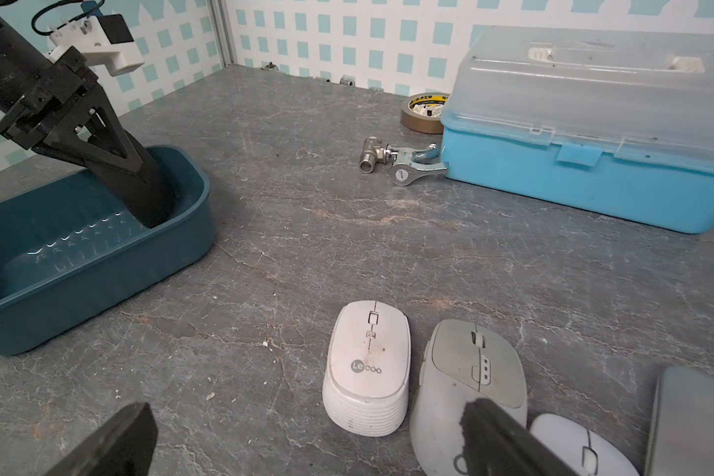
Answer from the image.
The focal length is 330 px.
[request] I'm teleoperating. How do I nudge the gripper in its own frame to get to the grey mouse @ <695, 431>? Reply in plain English.
[reply] The gripper-frame move from the fingertips to the grey mouse @ <695, 431> is 9.1 inches to the right, 3.8 inches down and 2.7 inches forward.
[request] Straight-line distance, gripper fingertips to the glossy white mouse @ <369, 347>? Reply in plain English.
[reply] The glossy white mouse @ <369, 347> is located 5.9 inches from the end effector's fingertips.
[request] Distance the end effector must still advance to draw level with the dark teal storage box @ <53, 254>? Reply in plain English.
[reply] Ignoring sideways offset, the dark teal storage box @ <53, 254> is ahead of the fingertips along the approach axis by 10.7 inches.
[request] Is the dark teal storage box @ <53, 254> on the left or right of the gripper as seen in the photo? Reply in plain English.
[reply] Relative to the gripper, the dark teal storage box @ <53, 254> is on the left.
